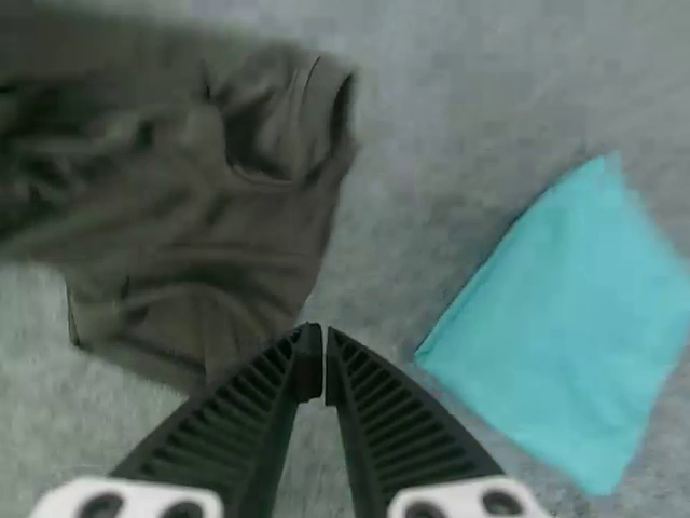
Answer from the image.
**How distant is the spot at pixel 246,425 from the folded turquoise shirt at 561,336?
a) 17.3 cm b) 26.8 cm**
b

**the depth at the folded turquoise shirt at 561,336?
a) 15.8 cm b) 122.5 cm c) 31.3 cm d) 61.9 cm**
c

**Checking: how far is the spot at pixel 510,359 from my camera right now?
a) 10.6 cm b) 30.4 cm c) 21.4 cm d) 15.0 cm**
b

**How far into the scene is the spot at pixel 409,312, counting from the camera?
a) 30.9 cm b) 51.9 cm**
a

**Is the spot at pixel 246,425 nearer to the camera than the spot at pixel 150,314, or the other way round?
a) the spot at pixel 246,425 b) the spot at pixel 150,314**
a

